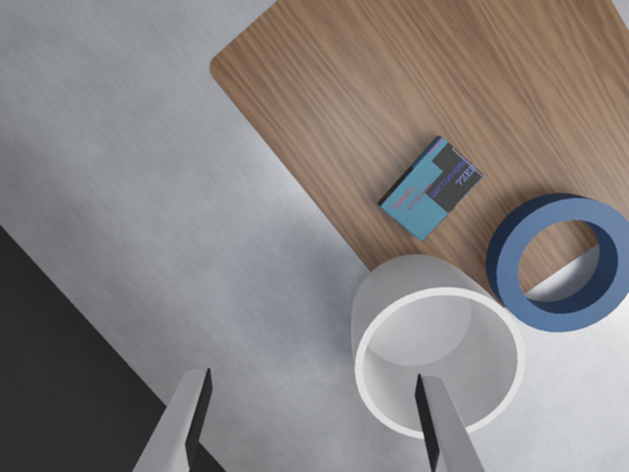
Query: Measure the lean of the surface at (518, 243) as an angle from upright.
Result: 90 degrees
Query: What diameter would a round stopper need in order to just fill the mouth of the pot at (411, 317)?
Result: 102 millimetres
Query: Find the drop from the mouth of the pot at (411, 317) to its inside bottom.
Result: 81 millimetres
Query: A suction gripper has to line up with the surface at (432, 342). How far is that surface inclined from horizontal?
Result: 0 degrees
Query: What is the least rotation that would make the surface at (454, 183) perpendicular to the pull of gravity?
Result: 0 degrees
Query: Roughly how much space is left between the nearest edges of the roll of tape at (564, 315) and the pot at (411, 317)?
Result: 12 millimetres
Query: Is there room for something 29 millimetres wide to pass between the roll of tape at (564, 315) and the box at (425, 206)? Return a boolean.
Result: true
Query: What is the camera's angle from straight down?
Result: 15 degrees
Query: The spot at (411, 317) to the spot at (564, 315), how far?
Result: 118 millimetres
